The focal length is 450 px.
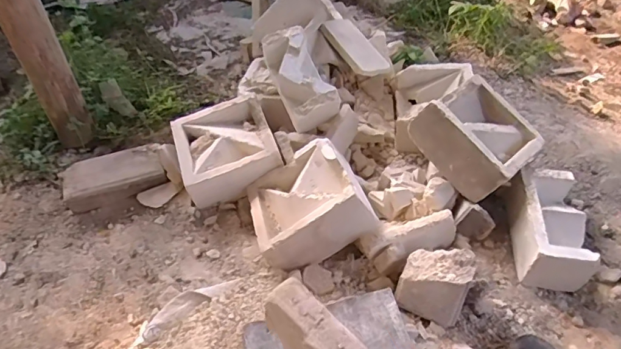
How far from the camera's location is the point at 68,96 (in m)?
1.022

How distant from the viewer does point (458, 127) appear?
822 mm

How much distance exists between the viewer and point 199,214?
0.940m

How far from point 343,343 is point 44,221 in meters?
0.761

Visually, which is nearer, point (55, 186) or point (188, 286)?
point (188, 286)

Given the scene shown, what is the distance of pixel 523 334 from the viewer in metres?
0.736

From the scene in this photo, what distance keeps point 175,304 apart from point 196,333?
0.238 ft

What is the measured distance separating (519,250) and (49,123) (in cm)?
108.2

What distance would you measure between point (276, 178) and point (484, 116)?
0.457 meters

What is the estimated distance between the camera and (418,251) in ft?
2.555

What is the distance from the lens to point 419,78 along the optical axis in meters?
1.121

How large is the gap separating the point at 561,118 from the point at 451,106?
376 millimetres

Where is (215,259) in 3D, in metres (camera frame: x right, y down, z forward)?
(-0.181, 0.161, 0.857)

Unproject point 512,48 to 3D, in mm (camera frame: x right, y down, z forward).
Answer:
(589, -366, 1313)

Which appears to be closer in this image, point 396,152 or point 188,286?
point 188,286

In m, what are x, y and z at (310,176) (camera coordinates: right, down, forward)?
(-0.001, 0.003, 0.867)

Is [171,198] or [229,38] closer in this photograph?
[171,198]

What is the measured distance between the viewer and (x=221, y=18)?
5.153 ft

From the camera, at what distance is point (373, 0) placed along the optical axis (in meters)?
1.488

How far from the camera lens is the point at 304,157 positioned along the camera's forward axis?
90.1 centimetres

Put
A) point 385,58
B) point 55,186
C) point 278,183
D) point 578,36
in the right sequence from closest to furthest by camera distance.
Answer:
point 278,183 < point 55,186 < point 385,58 < point 578,36

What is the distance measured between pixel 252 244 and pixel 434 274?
1.130 ft

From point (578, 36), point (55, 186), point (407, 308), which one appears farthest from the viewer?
point (578, 36)
